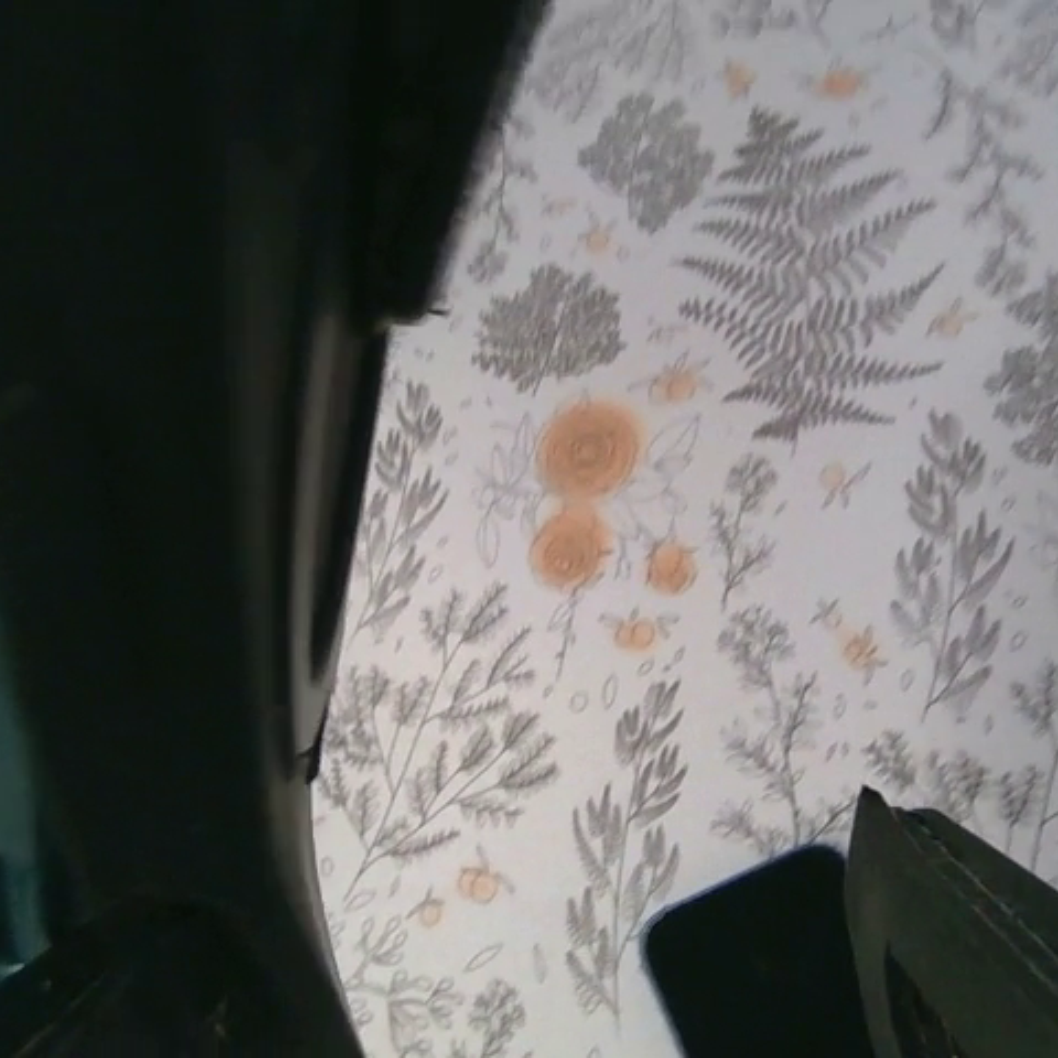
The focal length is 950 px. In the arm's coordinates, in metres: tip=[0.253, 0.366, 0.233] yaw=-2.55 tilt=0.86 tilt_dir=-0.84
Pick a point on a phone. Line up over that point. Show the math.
Phone: pixel (750, 946)
Where the gripper would land: (708, 917)
Error right in the picture ≈ 0.012 m
Error up in the picture ≈ -0.009 m
Picture right, in the arm's axes = (cos(yaw), sin(yaw)) = (cos(-2.55), sin(-2.55)) = (-0.830, -0.558)
Picture up, in the arm's axes = (-sin(yaw), cos(yaw)) = (0.558, -0.830)
Move = error right × picture right + error up × picture up = 0.012 × (-0.830, -0.558) + (-0.009) × (0.558, -0.830) = (-0.015, 0.001) m
Goal = tip + move = (0.253, 0.366) + (-0.015, 0.001) = (0.238, 0.367) m
Length of the move = √((-0.015)² + 0.001²) = 0.015 m
Lined up before moving (within 0.02 m)? 0.015 < 0.02, so yes
